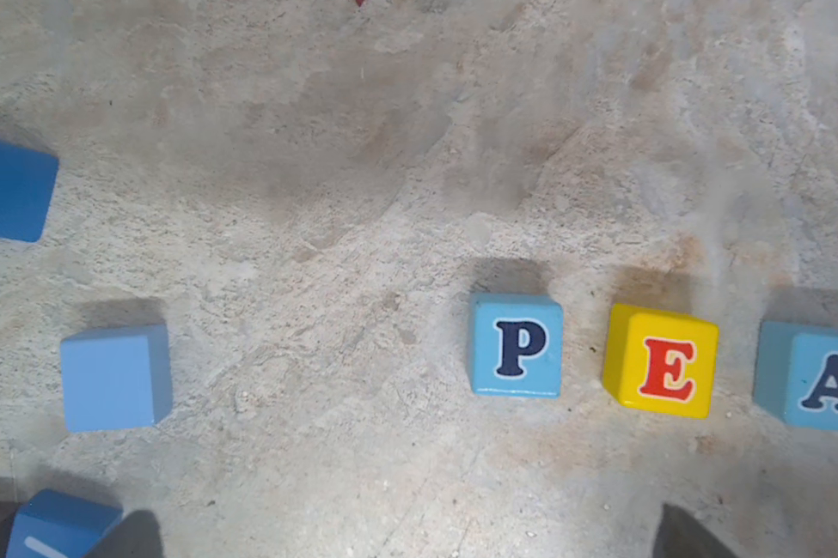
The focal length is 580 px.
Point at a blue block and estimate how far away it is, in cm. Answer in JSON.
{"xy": [816, 365], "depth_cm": 18.2}
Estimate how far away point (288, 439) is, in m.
0.20
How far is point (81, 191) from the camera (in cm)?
20.0
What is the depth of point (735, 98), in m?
0.20
